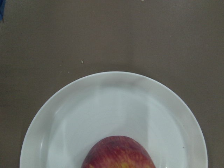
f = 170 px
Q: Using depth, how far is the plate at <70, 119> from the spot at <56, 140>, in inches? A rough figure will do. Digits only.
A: 1
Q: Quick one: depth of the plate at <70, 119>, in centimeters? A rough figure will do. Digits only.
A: 19
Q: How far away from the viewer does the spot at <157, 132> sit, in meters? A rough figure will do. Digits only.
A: 0.20
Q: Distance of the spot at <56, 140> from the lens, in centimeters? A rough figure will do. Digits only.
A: 19
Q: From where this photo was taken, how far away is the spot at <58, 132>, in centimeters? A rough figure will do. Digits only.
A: 19
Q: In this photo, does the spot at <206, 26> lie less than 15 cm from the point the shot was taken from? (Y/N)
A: N
